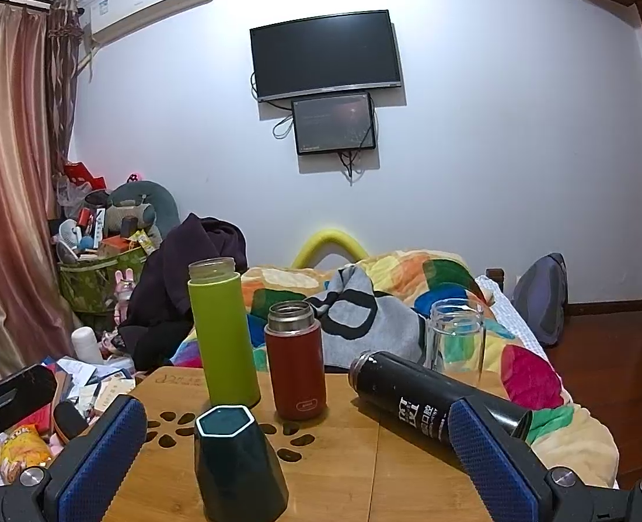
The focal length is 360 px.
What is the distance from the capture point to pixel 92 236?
1767 mm

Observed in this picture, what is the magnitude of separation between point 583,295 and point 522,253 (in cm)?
54.3

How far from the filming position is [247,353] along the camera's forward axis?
40.5cm

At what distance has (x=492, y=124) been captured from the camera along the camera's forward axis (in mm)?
1647

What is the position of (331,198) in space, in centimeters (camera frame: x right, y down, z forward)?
(5.9, -32.9, 189.2)

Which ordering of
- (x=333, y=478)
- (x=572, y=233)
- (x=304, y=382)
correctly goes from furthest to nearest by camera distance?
(x=572, y=233), (x=304, y=382), (x=333, y=478)

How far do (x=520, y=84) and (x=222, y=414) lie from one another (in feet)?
6.729

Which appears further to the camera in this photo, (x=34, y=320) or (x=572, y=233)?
(x=572, y=233)

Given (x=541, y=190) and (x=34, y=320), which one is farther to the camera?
(x=541, y=190)

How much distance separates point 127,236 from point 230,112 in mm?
885

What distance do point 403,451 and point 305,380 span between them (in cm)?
12.6

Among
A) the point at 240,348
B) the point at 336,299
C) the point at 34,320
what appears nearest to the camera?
the point at 240,348

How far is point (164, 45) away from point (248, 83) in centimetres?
65.0

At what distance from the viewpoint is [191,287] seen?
0.378 m

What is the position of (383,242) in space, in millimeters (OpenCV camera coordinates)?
(332, -104, 1911)

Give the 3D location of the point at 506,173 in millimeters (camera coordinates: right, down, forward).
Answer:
(987, -484, 1699)

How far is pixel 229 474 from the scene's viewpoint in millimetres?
216

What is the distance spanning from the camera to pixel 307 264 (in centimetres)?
198.2

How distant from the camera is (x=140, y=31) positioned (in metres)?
1.758

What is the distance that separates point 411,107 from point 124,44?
183.3cm

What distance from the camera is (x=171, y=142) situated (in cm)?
192.6

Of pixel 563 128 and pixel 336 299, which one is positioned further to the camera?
pixel 563 128

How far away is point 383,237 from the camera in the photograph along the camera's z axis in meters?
1.903
